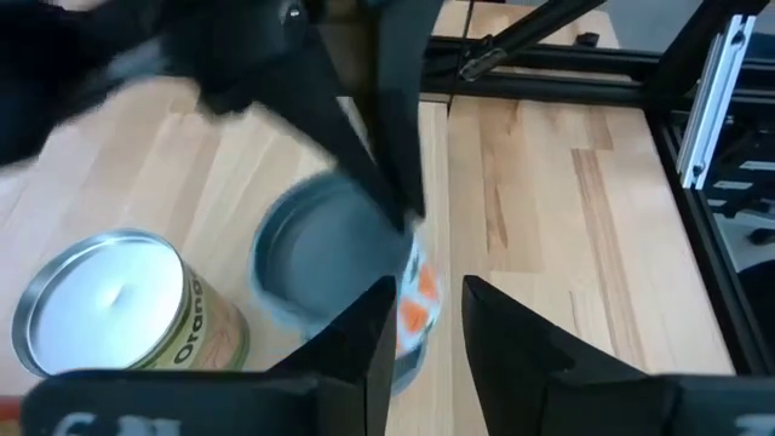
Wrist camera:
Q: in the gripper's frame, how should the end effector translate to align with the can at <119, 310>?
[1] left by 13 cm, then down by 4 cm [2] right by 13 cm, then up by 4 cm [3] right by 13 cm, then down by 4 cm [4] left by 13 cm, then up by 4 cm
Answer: 1
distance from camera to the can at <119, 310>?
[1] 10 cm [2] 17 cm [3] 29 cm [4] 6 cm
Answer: 2
